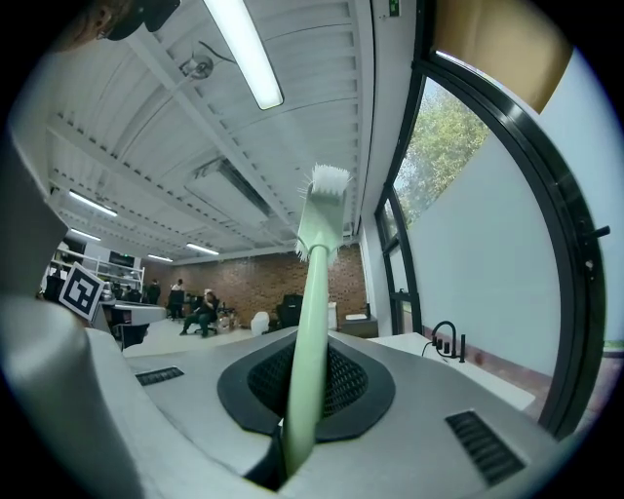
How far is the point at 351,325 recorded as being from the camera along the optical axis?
1870 millimetres

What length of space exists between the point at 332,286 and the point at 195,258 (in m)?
7.068

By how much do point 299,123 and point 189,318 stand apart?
6.070m

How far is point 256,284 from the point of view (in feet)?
17.661

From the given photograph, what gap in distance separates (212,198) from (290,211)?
6.298ft

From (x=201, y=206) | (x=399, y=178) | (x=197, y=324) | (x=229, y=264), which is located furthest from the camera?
(x=229, y=264)

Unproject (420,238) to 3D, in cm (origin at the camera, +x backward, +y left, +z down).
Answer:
(-161.8, -143.2, -7.8)

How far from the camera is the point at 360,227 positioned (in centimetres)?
433.3

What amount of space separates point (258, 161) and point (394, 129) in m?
2.055

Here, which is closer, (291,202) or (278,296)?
(291,202)

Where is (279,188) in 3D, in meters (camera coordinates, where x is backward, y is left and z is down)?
(-2.890, 0.601, -1.148)

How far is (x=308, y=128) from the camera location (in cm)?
173.1

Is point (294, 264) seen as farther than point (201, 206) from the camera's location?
Yes

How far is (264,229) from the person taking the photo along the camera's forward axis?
3879 mm

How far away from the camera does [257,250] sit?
5819 millimetres

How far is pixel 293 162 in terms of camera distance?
7.531ft

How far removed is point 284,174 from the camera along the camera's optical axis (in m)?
2.549
